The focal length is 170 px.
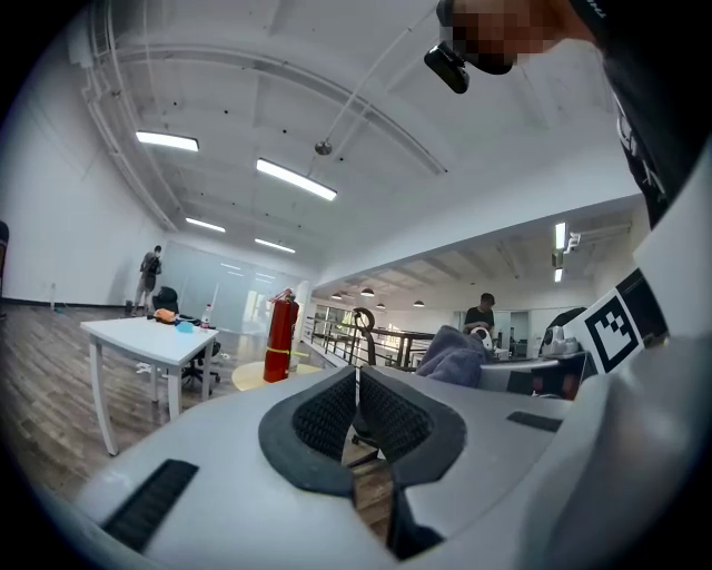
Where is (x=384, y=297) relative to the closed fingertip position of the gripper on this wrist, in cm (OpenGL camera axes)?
(128.2, -53.1, -781.0)

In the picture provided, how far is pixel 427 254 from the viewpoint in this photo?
7.993ft

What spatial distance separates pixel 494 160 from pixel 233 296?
7.118 m

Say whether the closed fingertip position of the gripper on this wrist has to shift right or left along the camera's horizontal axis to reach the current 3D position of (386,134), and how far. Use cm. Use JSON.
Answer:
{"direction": "right", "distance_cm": 38.9}

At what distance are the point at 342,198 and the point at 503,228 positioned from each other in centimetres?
325.1

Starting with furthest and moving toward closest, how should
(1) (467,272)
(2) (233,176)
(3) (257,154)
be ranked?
(1) (467,272)
(2) (233,176)
(3) (257,154)

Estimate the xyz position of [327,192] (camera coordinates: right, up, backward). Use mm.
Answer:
(-444, 1404, -2316)

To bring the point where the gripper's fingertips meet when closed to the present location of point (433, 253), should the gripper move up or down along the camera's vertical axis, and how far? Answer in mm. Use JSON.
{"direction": "up", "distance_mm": 537}

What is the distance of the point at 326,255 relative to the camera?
593.9 centimetres

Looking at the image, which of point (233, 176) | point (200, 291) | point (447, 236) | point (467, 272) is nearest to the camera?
point (447, 236)

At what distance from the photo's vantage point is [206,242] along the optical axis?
14.885ft

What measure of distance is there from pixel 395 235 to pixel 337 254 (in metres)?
2.471

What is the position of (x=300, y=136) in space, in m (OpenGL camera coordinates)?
(-0.924, 2.455, -2.155)

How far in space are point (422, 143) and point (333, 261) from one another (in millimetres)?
4033

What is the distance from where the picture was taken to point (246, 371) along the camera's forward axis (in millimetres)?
764

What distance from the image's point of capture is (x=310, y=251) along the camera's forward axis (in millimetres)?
6497

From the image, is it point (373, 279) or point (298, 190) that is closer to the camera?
point (298, 190)

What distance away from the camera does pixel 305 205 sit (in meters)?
4.050

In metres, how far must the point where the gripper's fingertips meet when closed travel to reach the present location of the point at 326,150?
2.241

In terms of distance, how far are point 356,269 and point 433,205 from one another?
7.094 feet

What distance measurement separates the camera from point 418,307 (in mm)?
6605

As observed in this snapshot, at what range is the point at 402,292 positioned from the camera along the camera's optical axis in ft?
23.878

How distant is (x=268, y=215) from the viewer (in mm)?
4704

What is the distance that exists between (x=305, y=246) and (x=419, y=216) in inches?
191.31

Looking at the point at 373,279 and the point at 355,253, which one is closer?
the point at 355,253

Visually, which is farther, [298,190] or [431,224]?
[298,190]

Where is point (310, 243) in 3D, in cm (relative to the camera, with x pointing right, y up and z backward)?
(-168.1, 154.0, -590.0)
